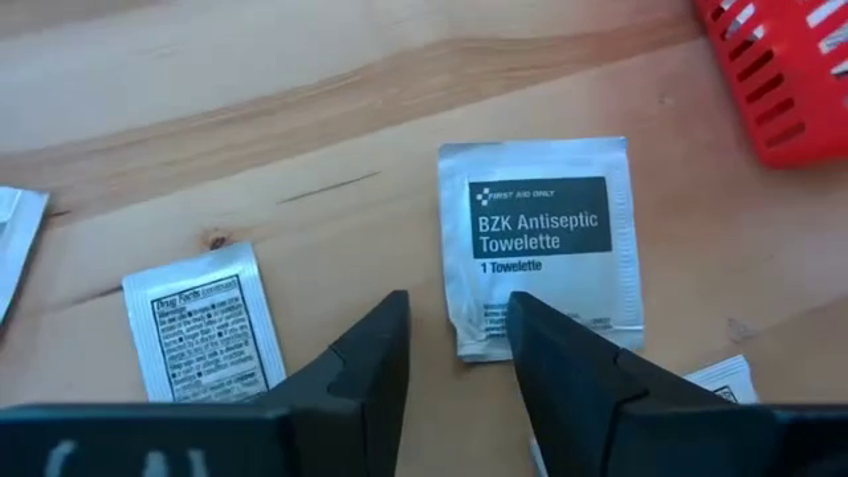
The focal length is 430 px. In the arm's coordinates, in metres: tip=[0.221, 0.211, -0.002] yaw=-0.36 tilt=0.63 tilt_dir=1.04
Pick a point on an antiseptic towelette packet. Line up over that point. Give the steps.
Antiseptic towelette packet: pixel (542, 239)
Where the gripper would land: (466, 318)
Error right in the picture ≈ 0.016 m
Error up in the picture ≈ 0.018 m
Picture right, in the arm's axes = (cos(yaw), sin(yaw)) = (cos(-0.36), sin(-0.36)) = (0.936, -0.352)
Picture up, in the arm's axes = (-sin(yaw), cos(yaw)) = (0.352, 0.936)
Move = error right × picture right + error up × picture up = 0.016 × (0.936, -0.352) + 0.018 × (0.352, 0.936) = (0.021, 0.011) m
Target = tip + move = (0.221, 0.211) + (0.021, 0.011) = (0.242, 0.222) m
Distance to move = √(0.021² + 0.011²) = 0.024 m
Lined up already (within 0.02 m)? 0.024 ≥ 0.02, so no
